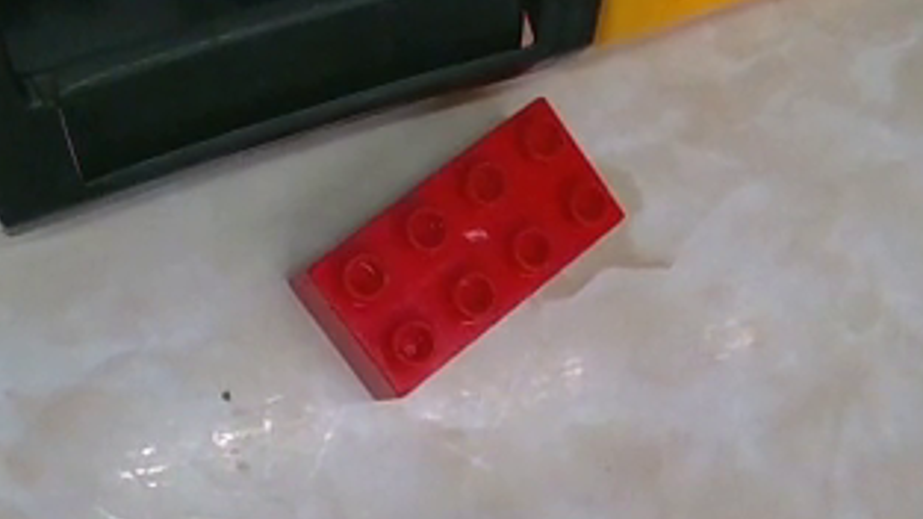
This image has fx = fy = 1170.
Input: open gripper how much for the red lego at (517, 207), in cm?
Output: Approximately 3.1 centimetres.
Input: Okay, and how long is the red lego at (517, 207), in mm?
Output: Looks like 65 millimetres.
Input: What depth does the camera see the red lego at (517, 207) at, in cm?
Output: It's 23.9 centimetres away.
